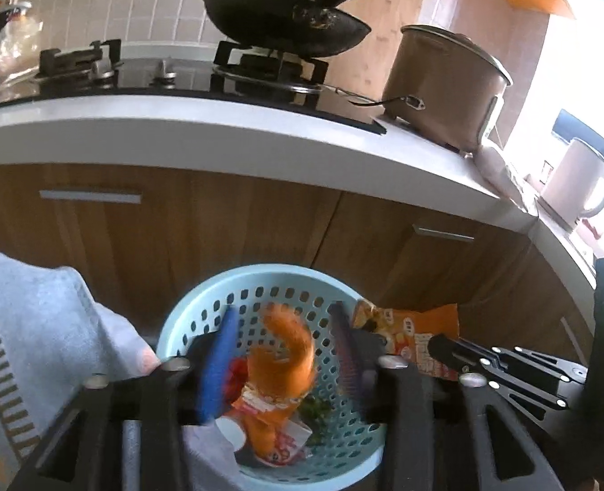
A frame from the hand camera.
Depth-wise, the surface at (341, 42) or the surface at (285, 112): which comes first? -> The surface at (285, 112).
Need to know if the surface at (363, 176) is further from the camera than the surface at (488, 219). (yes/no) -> No.
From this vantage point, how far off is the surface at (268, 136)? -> 23.6 cm.
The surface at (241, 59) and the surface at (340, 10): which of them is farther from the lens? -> The surface at (241, 59).
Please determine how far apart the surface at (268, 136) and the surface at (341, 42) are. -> 27.1 cm.
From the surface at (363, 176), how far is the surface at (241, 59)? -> 35.7 cm.
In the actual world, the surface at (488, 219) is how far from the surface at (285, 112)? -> 34.9 cm.
